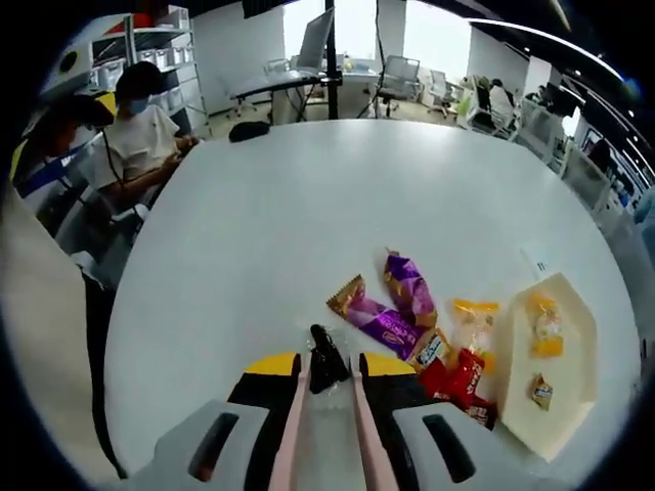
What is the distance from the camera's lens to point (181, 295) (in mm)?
187

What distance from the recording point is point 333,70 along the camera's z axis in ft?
1.834

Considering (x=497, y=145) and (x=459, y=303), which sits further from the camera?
(x=497, y=145)

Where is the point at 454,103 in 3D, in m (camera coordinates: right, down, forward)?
(2.277, -2.764, 2.805)

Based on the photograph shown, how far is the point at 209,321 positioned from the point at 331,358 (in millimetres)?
121

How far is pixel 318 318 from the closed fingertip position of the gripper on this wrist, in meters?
0.054

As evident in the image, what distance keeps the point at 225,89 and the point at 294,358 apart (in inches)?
179.03

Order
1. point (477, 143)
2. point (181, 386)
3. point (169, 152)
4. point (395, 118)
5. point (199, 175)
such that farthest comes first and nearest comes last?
point (395, 118)
point (169, 152)
point (477, 143)
point (199, 175)
point (181, 386)

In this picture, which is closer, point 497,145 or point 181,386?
point 181,386

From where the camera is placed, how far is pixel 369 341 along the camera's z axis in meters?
0.164

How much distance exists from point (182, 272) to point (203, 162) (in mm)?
286

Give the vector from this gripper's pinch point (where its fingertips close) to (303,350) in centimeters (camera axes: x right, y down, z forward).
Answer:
(-3.4, 2.2, 3.3)

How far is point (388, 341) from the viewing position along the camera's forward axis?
15.6cm

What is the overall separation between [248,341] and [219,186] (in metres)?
0.251

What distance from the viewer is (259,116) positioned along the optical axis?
284.0cm

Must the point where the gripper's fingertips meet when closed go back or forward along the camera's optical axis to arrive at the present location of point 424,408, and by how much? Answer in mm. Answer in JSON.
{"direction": "back", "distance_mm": 75}

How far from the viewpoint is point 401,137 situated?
406mm

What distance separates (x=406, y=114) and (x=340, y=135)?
11.096 feet

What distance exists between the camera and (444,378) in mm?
127

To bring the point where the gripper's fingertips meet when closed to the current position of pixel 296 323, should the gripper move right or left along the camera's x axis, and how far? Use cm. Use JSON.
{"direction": "left", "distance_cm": 4.1}

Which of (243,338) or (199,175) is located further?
(199,175)

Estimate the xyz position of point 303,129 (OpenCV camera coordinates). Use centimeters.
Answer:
(-6.4, -28.1, 43.2)

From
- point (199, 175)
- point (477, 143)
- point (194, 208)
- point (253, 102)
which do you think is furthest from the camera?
point (253, 102)

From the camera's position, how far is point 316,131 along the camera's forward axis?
16.53 inches

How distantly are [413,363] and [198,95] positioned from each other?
363.4 cm

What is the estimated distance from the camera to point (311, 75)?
0.467 meters

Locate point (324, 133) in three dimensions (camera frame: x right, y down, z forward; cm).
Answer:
(-1.4, -25.5, 41.2)
